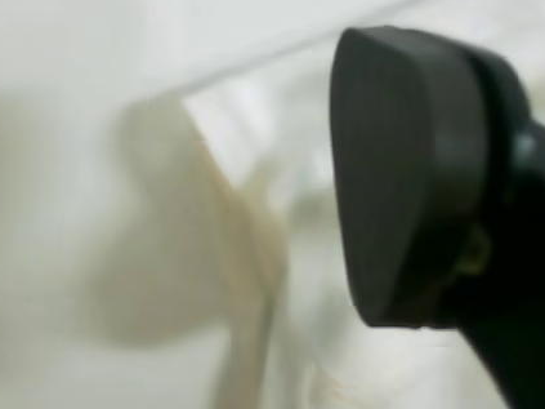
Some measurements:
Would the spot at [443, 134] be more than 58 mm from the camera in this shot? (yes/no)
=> Yes.
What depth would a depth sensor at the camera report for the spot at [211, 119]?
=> 220 mm.
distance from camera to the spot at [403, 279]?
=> 88 mm.
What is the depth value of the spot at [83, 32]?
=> 223 mm.
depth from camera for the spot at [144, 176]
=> 229 mm.
